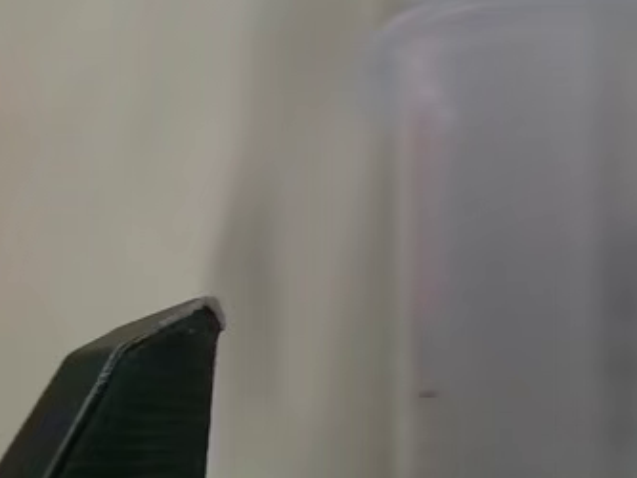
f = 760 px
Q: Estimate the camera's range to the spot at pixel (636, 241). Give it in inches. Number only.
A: 3.7
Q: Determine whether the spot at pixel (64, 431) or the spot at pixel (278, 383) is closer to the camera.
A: spot at pixel (64, 431)
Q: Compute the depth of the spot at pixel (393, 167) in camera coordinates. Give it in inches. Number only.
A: 4.2
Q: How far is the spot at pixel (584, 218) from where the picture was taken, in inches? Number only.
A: 3.7
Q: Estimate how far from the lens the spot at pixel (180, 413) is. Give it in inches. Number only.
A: 3.5
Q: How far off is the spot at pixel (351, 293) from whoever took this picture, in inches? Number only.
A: 4.7
